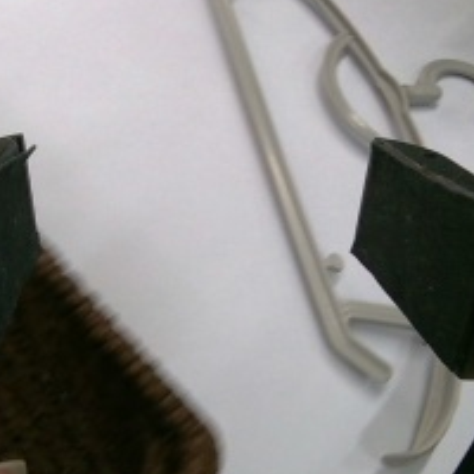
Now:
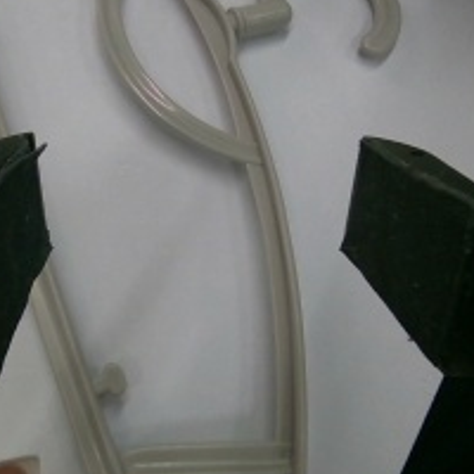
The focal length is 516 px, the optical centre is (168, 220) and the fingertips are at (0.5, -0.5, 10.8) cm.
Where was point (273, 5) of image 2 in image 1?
[429, 87]
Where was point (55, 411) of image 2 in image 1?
[293, 278]
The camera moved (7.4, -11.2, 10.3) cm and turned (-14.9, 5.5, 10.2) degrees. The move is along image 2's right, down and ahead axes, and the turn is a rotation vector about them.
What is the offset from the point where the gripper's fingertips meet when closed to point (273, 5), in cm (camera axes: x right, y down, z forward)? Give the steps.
Same point in image 1: (429, 87)
Lens distortion: small
Corrected for the turn = (429, 87) rotated by (14.9, -5.5, -10.2) degrees = (355, -106)
Disparity in y = -106 − 5 = -111 px
Pixels from centre = -106 − 220 = -326 px
Depth = (focal length × move down − pixels from centre × move ahead) / disparity = (516 × (-11.2) − (-326) × 10.3) / (-111) = (-5779.2 − (-3357.8)) / (-111) = -2421.4 / (-111) = 21.8 cm
Right of the camera = (x − centre x) × depth / focal length = (273 − 168) × 21.8 / 516 = 4.4 cm
Down from the camera = (y − centre y) × depth / focal length = (5 − 220) × 21.8 / 516 = -9.1 cm
Offset = (right, down, depth) − fingertips = (4.4, -9.1, 21.8) − (0.5, -0.5, 10.8) = (3.9, -8.6, 11.0) cm
If I closed now, would that point be between the fingertips? no
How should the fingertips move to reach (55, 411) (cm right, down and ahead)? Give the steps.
Same point in image 1: (293, 278)
Lens distortion: small
Corrected for the turn = (293, 278) rotated by (14.9, -5.5, -10.2) degrees = (239, 125)
Disparity in y = 125 − 411 = -286 px
Pixels from centre = 125 − 220 = -95 px
Depth = (focal length × move down − pixels from centre × move ahead) / disparity = (516 × (-11.2) − (-95) × 10.3) / (-286) = (-5779.2 − (-978.5)) / (-286) = -4800.7 / (-286) = 16.8 cm
Right of the camera = (x − centre x) × depth / focal length = (55 − 168) × 16.8 / 516 = -3.7 cm
Down from the camera = (y − centre y) × depth / focal length = (411 − 220) × 16.8 / 516 = 6.2 cm
Offset = (right, down, depth) − fingertips = (-3.7, 6.2, 16.8) − (0.5, -0.5, 10.8) = (-4.2, 6.7, 6.0) cm
If I closed now, would that point be between the fingertips? no
